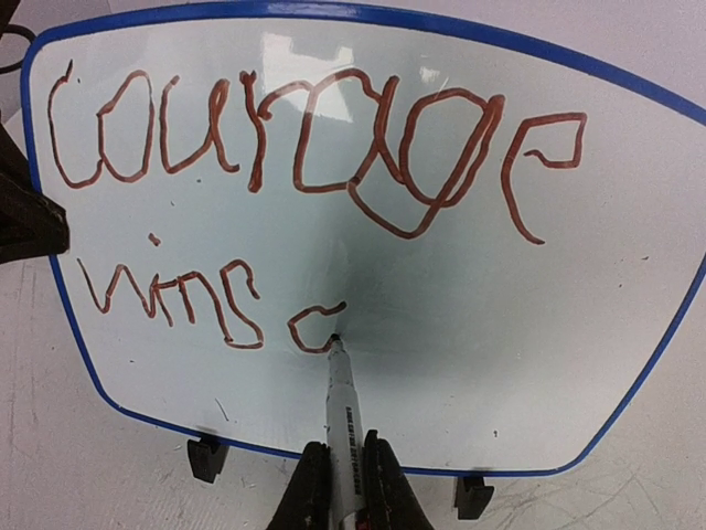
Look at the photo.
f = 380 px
does the camera sit more than 10 inches from the half-drawn round letter near (314, 326)
Yes or no?

No.

From the viewpoint of this shot, is the white marker near (343, 414) under 2 inches away? Yes or no?

No.

Which of the spot at pixel (665, 370) and the spot at pixel (359, 516) is the camera farther from? Answer in a sentence.

When the spot at pixel (665, 370) and the spot at pixel (359, 516) are compared by camera distance, the farther is the spot at pixel (665, 370).

What's the camera depth reading for the spot at pixel (633, 427)? Answer in a sentence.

Looking through the camera, the spot at pixel (633, 427) is about 9 inches away.

Camera-to-spot at pixel (161, 298) range? Answer in a sentence.

From the viewpoint of this photo, the spot at pixel (161, 298) is 6 inches away.

Which one is more distant from the lens: the spot at pixel (205, 25) or the spot at pixel (220, 444)? Answer in a sentence.

Of the spot at pixel (205, 25) and the spot at pixel (220, 444), the one farther from the camera is the spot at pixel (220, 444).

